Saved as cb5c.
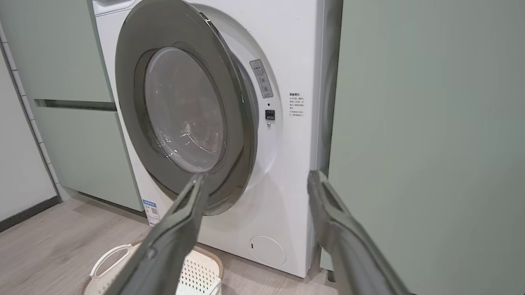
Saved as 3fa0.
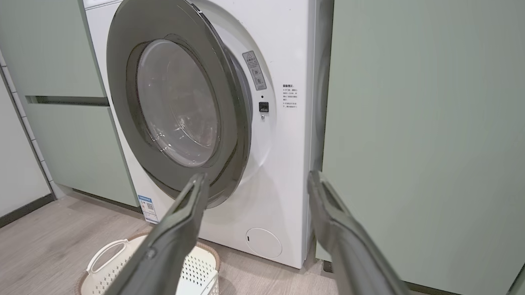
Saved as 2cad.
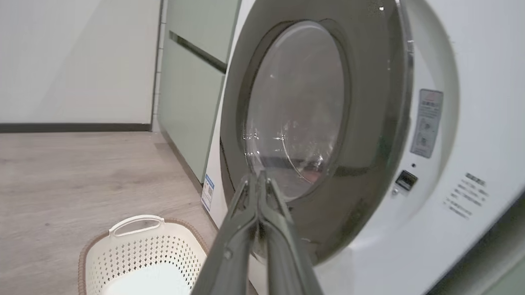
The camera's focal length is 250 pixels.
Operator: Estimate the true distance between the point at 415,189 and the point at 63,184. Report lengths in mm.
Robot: roughly 978 mm
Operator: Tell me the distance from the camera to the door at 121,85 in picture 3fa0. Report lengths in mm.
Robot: roughly 629 mm
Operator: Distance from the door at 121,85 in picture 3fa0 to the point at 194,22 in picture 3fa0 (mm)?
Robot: roughly 333 mm
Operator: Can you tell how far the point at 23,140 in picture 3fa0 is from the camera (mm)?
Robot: roughly 993 mm
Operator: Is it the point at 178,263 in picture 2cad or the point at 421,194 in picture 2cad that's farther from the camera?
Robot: the point at 178,263 in picture 2cad
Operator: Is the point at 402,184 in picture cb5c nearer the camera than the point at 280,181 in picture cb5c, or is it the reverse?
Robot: the point at 402,184 in picture cb5c
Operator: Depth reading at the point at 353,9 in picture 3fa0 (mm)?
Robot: roughly 398 mm
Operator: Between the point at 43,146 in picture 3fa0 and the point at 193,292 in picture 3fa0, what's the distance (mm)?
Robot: roughly 926 mm
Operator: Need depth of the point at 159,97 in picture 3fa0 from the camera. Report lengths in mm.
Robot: roughly 659 mm
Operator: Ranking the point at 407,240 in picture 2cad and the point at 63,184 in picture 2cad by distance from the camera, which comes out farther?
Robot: the point at 63,184 in picture 2cad
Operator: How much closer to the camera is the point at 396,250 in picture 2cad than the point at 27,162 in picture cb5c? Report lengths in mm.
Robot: 677 mm
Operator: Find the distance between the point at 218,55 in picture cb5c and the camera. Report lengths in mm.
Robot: roughly 426 mm
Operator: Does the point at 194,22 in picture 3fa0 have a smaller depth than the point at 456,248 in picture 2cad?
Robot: nope
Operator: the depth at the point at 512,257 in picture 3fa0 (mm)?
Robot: roughly 468 mm
